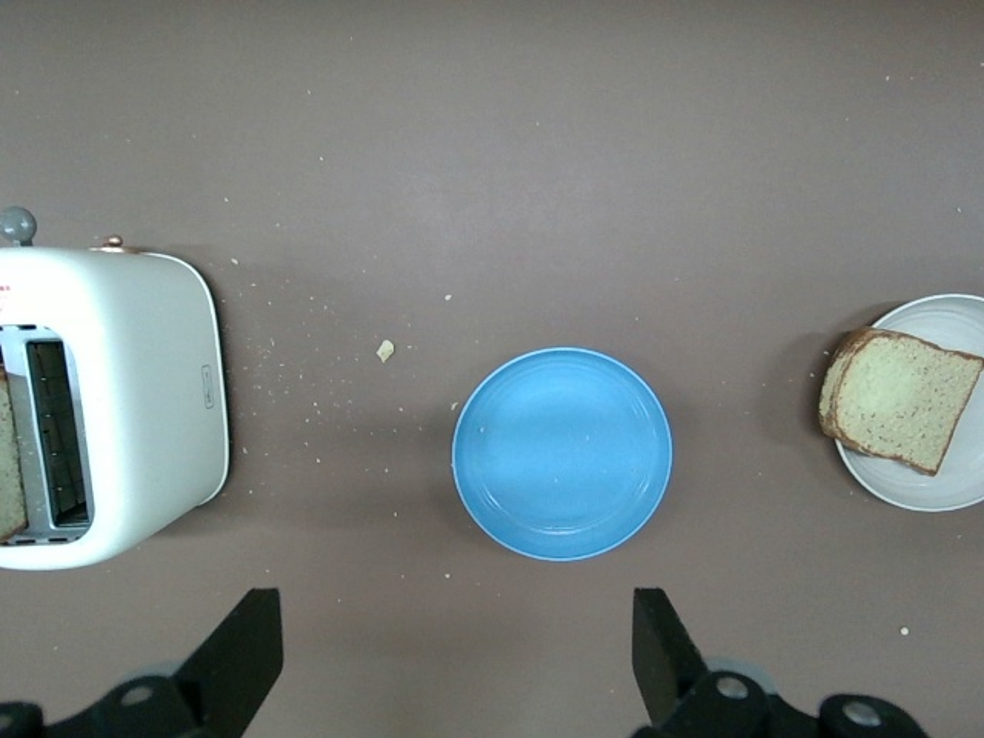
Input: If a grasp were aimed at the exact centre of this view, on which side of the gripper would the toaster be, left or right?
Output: Left.
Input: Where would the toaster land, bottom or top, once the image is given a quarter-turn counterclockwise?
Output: Bottom.
